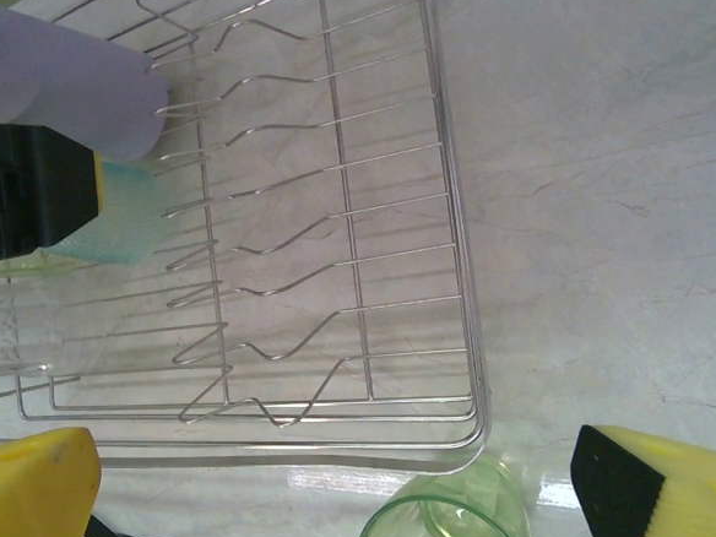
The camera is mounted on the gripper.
From the hand's current position, the lilac plastic cup at column 58, row 77 is to the left.
The range from the camera to the lilac plastic cup at column 58, row 77 is 0.292 metres.
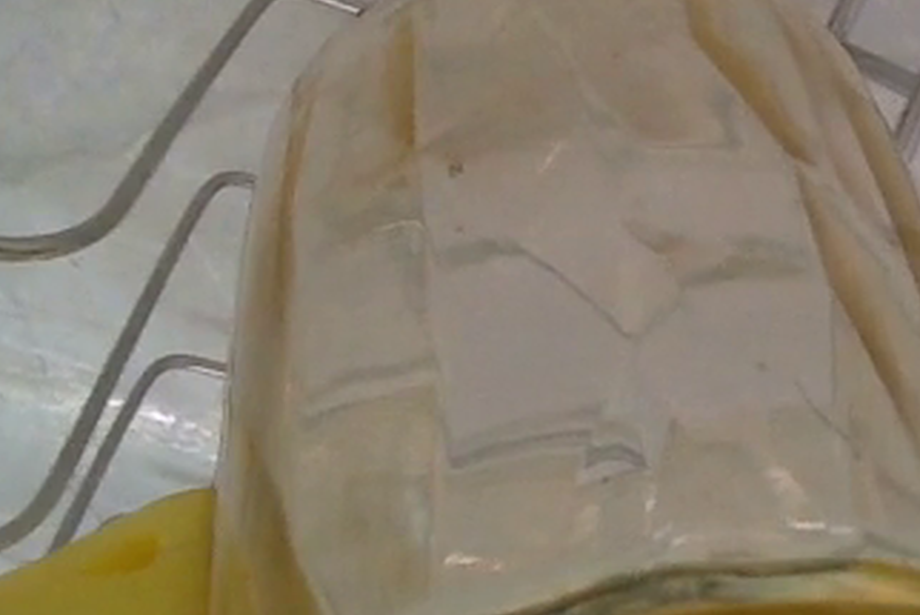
The range from the camera to the cup at column 604, row 290 is 0.073 metres.
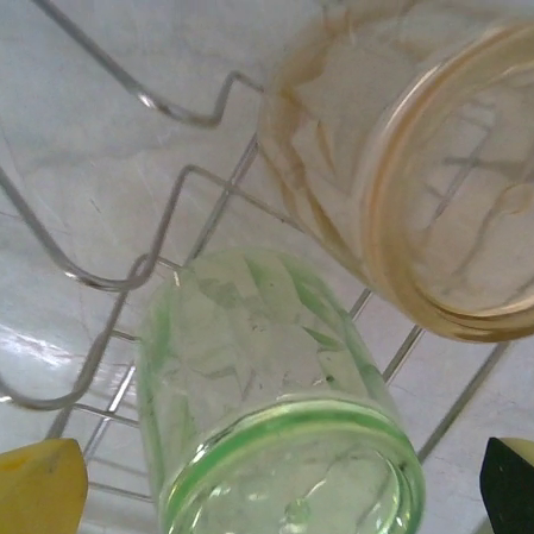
The range from the camera to the light green cup at column 277, row 452 is 0.089 metres.
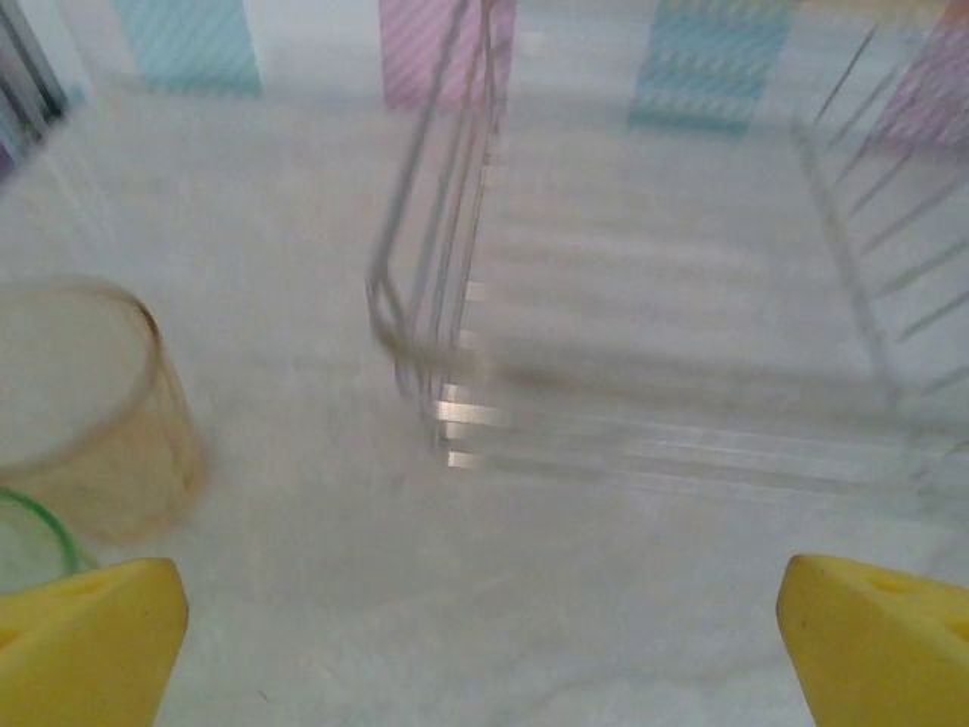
The range from the camera to the dish rack at column 651, row 349 is 0.297 metres.
